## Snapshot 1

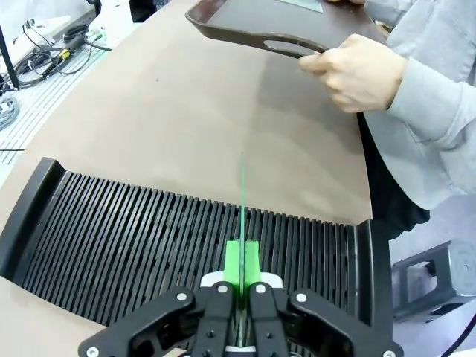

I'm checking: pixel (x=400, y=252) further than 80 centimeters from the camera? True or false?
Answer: True.
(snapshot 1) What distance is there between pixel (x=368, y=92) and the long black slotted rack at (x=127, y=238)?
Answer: 31.5 centimeters.
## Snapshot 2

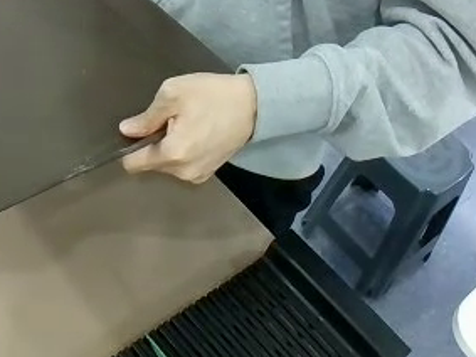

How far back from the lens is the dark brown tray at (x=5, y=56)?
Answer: 55.4 centimeters.
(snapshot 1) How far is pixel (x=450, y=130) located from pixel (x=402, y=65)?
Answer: 8.8 centimeters.
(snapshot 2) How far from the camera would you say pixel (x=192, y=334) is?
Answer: 55.6 centimeters.
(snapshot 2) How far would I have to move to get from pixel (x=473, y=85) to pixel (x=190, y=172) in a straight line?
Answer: 27.8 centimeters.
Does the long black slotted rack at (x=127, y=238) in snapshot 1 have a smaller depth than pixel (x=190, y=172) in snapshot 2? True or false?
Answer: True.
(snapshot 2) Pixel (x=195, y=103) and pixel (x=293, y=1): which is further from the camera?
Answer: Pixel (x=293, y=1).
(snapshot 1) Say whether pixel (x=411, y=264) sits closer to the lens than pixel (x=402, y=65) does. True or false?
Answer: False.
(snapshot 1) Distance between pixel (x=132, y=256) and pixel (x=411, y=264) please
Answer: 131.3 centimeters.
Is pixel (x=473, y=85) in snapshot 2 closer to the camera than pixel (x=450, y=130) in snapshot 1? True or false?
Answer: False.
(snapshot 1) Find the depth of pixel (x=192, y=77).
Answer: 50.7 centimeters.
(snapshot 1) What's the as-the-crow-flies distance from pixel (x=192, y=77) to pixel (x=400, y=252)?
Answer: 141.1 centimeters.
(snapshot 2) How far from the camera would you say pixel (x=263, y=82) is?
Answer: 48.8 centimeters.
